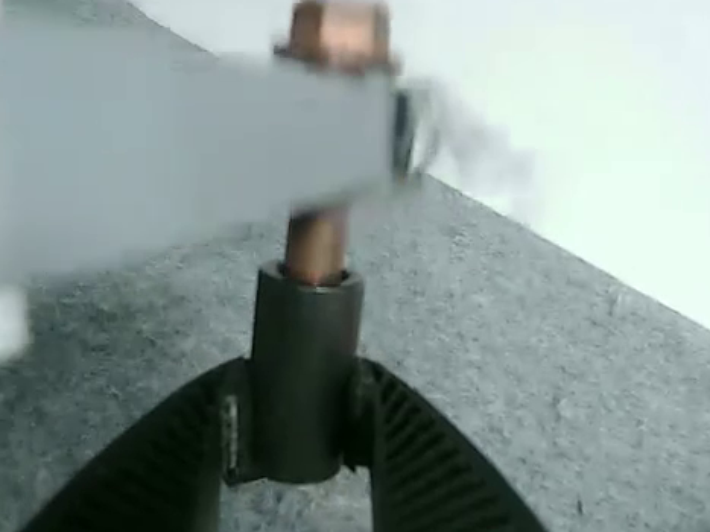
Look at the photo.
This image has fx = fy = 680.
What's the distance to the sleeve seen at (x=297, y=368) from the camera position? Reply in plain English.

Depth: 4.7 inches.

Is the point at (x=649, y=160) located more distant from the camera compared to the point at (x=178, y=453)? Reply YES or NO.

YES

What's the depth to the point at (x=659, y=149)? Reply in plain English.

Approximately 16.9 inches.

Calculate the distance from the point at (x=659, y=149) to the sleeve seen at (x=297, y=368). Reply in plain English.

Straight line: 14.9 inches.

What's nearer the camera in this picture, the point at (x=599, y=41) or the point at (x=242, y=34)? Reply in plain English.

The point at (x=599, y=41) is closer to the camera.

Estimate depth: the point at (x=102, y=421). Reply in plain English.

I'd estimate 10.0 inches.

